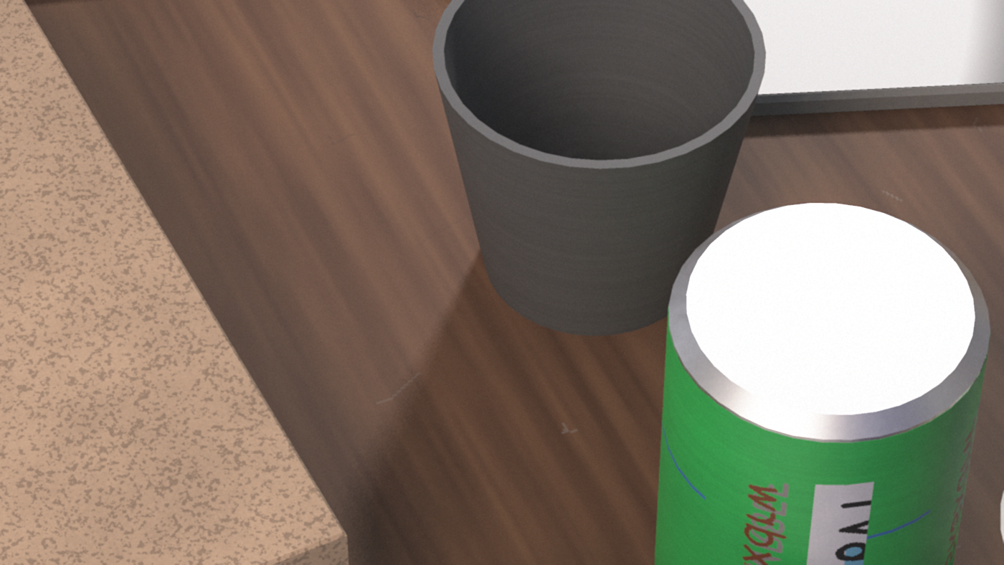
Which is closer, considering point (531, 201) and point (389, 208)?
point (531, 201)

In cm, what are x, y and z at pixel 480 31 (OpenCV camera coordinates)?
(-0.6, -6.8, 87.1)

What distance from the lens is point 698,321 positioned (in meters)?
0.737

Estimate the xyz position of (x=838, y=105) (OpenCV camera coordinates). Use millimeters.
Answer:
(98, -51, 938)

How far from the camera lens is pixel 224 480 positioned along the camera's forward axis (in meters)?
0.778

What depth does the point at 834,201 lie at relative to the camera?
91.7cm

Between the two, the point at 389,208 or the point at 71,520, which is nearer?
the point at 71,520

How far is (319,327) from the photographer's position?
0.884 metres

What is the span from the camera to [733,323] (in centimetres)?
73.6

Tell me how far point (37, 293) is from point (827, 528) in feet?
0.708

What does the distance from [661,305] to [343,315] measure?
8.7 cm

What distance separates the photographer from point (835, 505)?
0.734 m

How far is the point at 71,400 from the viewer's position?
796 millimetres

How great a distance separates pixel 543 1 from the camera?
881 millimetres

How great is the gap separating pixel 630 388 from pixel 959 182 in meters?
0.124

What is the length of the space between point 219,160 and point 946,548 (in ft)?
0.864

